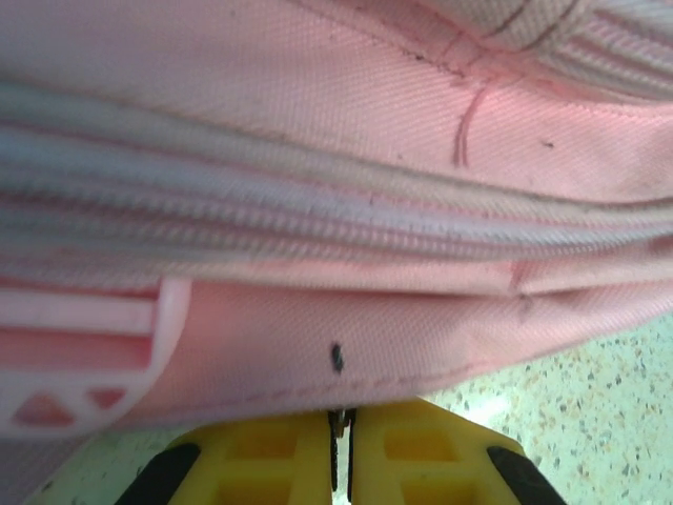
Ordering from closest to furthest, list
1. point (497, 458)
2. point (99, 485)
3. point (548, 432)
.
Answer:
point (497, 458)
point (99, 485)
point (548, 432)

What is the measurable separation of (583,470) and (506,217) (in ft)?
0.392

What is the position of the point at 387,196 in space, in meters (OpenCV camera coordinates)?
(0.008, -0.008, 0.061)

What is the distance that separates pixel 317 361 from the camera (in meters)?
0.065

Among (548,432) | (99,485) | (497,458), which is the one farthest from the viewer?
(548,432)

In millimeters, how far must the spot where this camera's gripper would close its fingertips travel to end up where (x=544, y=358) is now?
84

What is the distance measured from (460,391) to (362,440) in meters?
0.074

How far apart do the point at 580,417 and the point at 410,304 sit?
0.363ft

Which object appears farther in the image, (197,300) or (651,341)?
(651,341)

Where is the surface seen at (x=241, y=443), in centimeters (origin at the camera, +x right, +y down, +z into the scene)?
(-1.5, 3.1, 6.6)

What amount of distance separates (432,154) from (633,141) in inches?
1.62

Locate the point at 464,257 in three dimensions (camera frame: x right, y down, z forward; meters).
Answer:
(0.021, 0.001, 0.067)

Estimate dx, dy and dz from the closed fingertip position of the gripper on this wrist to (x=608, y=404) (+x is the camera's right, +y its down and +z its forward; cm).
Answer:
(9.5, 2.0, 5.1)

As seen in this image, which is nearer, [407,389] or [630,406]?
[407,389]

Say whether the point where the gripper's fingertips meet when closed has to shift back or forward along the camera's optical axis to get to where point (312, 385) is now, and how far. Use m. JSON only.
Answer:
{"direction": "back", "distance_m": 0.028}

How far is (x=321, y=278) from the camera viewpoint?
64mm

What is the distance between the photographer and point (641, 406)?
0.148 metres

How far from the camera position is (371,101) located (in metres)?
0.061

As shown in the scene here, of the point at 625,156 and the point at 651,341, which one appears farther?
the point at 651,341

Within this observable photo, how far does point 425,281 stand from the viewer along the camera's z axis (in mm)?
68

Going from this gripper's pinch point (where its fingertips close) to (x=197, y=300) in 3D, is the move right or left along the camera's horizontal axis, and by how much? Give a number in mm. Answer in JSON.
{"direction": "left", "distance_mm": 23}

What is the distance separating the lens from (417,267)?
6.6 cm

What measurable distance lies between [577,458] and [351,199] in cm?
13.5

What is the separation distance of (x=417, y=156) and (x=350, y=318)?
0.028 m

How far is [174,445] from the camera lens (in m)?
0.064

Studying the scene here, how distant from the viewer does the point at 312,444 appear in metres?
0.064

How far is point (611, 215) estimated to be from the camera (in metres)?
0.073
